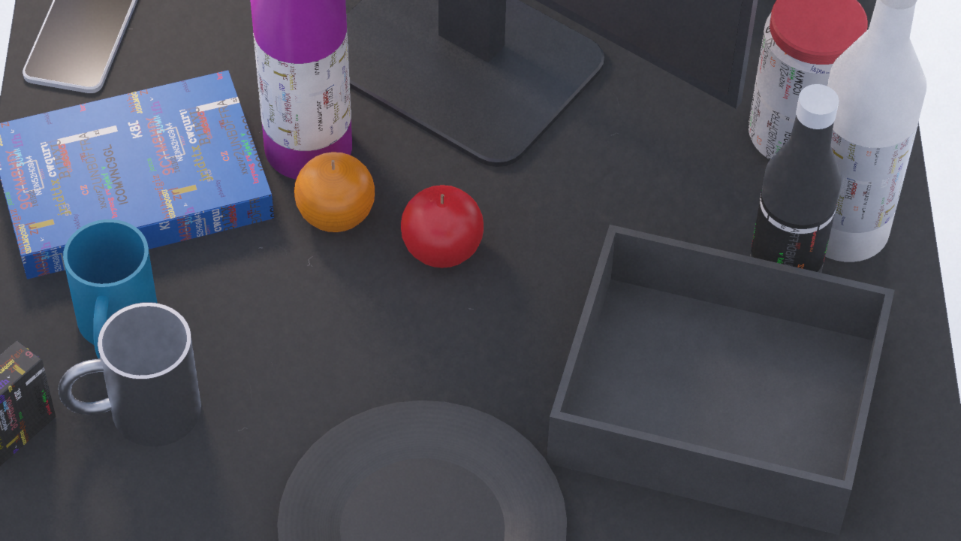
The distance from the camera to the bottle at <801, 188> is 1.80m.
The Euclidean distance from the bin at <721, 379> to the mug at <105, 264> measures 0.51m.
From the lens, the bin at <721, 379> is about 1.88m away.
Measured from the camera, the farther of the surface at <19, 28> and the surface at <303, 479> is the surface at <19, 28>.
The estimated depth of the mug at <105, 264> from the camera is 1.90m.
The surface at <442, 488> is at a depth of 1.81m.
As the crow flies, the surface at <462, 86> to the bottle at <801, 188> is 0.37m.
